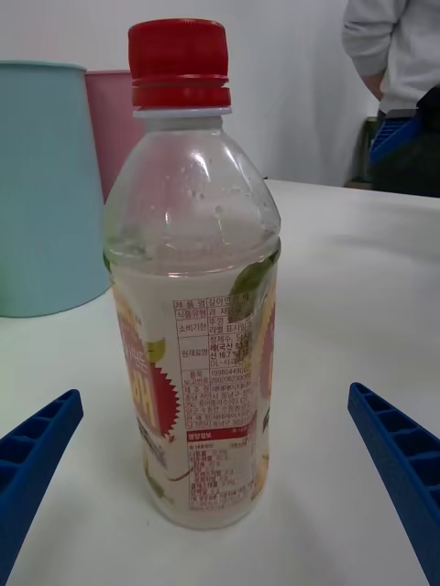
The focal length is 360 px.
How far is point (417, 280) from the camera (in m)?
0.416
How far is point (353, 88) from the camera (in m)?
1.262
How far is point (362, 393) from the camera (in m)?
0.145
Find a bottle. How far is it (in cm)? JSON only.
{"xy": [192, 247], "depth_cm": 11.2}
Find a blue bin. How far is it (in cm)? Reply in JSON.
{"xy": [50, 198], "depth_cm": 32.6}
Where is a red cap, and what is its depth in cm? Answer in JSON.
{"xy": [178, 64], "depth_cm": 10.2}
